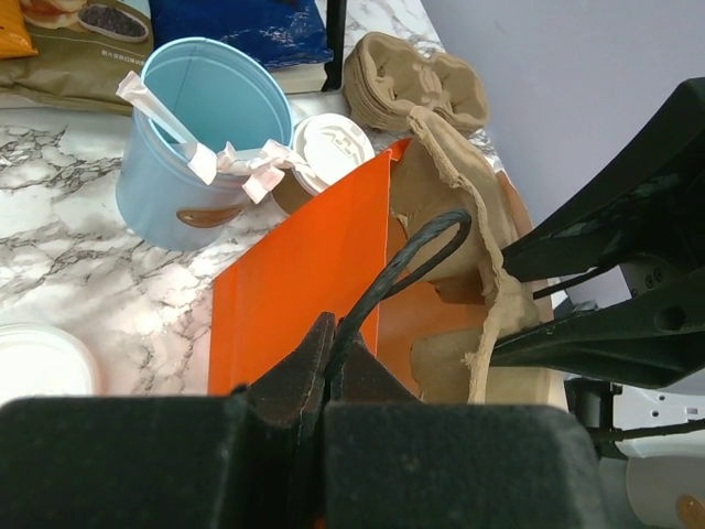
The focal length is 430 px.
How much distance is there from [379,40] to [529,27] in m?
0.302

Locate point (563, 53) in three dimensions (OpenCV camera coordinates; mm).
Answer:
(312, -325, 641)

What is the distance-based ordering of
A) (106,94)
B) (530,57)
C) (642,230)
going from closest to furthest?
(642,230) → (106,94) → (530,57)

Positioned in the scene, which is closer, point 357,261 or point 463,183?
point 463,183

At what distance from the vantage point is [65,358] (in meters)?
0.291

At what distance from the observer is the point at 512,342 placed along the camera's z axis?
0.612 ft

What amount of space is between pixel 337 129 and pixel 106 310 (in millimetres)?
261

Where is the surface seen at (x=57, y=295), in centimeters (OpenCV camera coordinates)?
(-23.9, 2.1, 34.2)

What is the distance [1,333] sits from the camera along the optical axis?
0.914 ft

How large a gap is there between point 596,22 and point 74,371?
739 mm

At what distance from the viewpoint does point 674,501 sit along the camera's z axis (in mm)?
597

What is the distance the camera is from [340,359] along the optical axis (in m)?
0.100

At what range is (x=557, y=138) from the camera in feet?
2.258

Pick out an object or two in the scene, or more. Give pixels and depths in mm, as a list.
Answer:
- takeout coffee (332, 149): 404 mm
- light-blue cup (165, 185): 297 mm

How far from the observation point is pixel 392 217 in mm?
228

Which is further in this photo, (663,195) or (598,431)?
(598,431)

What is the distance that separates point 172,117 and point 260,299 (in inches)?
5.35

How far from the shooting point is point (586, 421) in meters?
0.450
